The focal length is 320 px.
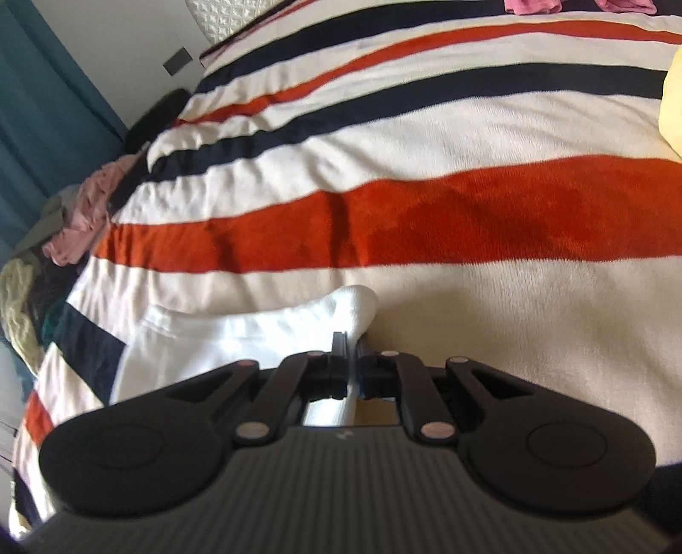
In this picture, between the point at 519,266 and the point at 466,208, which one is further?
the point at 466,208

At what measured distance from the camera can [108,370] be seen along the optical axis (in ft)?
0.999

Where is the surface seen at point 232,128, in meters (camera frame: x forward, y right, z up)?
(0.550, -0.223, 0.268)

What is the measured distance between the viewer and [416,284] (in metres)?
0.187

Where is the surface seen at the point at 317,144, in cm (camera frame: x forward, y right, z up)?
(35.3, -3.4, 14.3)

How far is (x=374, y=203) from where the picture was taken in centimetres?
24.6

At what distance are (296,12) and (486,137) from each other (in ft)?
2.463

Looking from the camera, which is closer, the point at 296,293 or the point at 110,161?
the point at 296,293

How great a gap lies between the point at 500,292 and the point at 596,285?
5.7 centimetres

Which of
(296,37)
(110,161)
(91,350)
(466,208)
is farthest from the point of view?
(110,161)

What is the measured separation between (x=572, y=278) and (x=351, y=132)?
0.274 meters

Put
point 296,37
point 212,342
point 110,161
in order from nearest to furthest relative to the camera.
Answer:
point 212,342 < point 296,37 < point 110,161

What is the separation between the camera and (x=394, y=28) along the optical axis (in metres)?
0.492

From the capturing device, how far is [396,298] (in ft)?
0.621

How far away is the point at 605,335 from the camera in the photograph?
0.116 meters

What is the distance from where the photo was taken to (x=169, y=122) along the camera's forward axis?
1321mm

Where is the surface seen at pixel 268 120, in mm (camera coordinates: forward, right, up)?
(518, -140, 263)

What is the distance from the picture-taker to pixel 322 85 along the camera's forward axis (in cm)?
49.2

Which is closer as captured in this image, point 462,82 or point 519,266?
point 519,266

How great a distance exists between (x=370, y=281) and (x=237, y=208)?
0.236 meters

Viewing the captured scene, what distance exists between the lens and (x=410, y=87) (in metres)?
0.335

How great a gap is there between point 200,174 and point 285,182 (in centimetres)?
24.9

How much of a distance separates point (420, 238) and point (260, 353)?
0.129 metres
